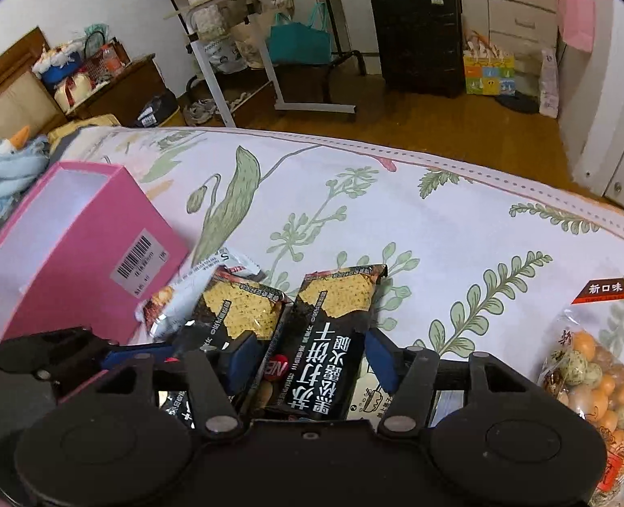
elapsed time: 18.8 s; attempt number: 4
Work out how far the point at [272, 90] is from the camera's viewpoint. 48 in
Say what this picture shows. A black gripper is reaching toward packaged snacks on a cloth-covered table, with a box and another bag of snacks nearby and a room with furniture and bags behind.
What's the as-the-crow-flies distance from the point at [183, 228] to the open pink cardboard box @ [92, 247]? 5 in
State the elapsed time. The elapsed time is 18.8 s.
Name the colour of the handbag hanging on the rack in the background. The handbag is teal.
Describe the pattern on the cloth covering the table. The cloth has green leaves and plant stems printed on a pale background.
